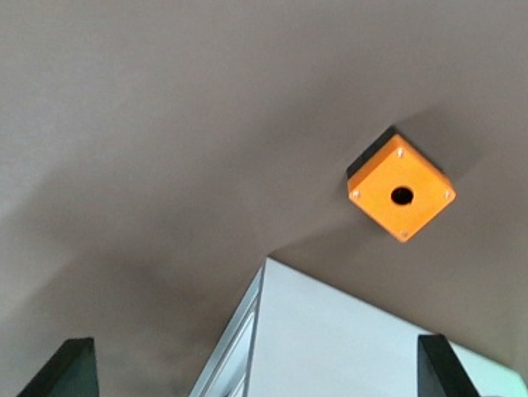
Test item: indicate whether the orange box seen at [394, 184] is located left or right of the gripper. Answer: Right!
In the approach direction, what's the distance between the fingertips and the orange box? Answer: Estimated 35.8 cm.
